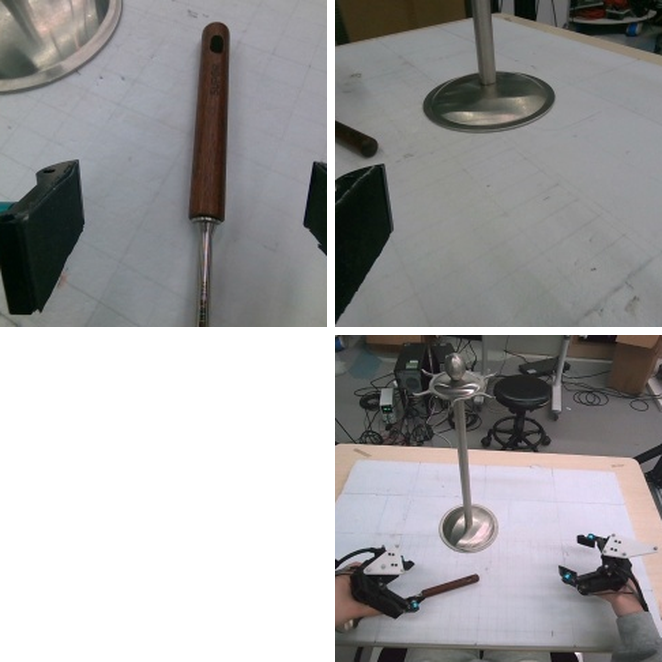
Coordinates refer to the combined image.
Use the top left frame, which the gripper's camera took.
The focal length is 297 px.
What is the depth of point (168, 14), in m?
0.211
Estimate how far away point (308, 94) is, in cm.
17.9
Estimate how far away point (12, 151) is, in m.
0.169
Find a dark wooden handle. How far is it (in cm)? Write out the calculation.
Pixel: (210, 123)
Endpoints: (197, 121), (225, 122)
Apparent span = √((225 - 197)² + (122 - 121)²) = 28 px
Physical span ≈ 1.5 cm
Depth = focal length · physical span / apparent span = 297 · 1.5 / 28 = 15.9 cm
